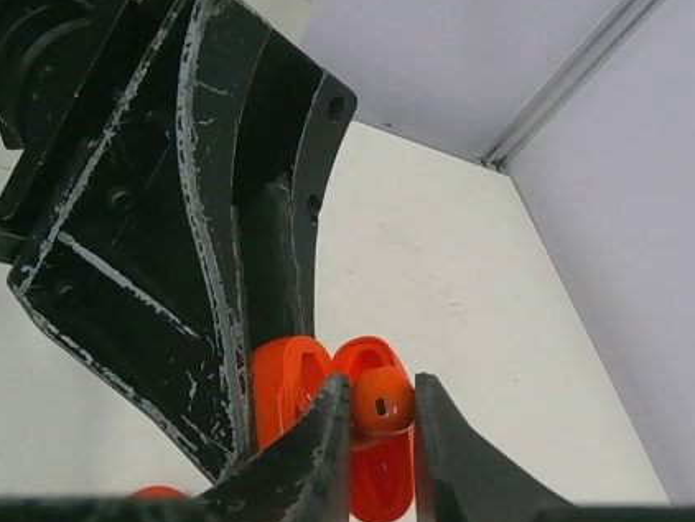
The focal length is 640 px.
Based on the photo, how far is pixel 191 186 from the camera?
0.162 metres

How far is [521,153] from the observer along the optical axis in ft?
3.129

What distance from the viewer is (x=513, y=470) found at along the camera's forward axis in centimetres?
8.7

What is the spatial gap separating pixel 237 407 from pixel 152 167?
0.235 feet

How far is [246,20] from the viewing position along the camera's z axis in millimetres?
173

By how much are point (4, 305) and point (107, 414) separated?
0.092m

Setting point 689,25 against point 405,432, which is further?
point 689,25

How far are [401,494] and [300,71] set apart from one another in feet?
0.421

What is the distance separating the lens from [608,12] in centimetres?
83.8

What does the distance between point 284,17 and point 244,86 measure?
0.146 ft

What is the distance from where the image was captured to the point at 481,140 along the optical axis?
0.984m

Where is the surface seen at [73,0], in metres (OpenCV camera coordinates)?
(-0.092, -0.087, 0.229)

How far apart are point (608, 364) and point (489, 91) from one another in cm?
40.9

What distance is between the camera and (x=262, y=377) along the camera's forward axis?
158mm

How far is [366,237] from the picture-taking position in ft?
2.130

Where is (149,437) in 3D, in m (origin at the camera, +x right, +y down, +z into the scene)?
(-0.123, 0.109, 0.397)

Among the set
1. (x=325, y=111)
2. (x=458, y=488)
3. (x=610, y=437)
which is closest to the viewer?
(x=458, y=488)

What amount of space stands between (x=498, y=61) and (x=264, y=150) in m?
0.744

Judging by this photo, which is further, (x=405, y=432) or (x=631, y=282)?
(x=631, y=282)

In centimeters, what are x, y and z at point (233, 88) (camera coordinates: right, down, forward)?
(-3.0, -4.5, 17.3)

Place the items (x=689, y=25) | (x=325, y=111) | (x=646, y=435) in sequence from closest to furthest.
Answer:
1. (x=325, y=111)
2. (x=646, y=435)
3. (x=689, y=25)

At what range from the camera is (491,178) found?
89.8cm

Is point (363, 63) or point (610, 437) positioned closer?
point (610, 437)
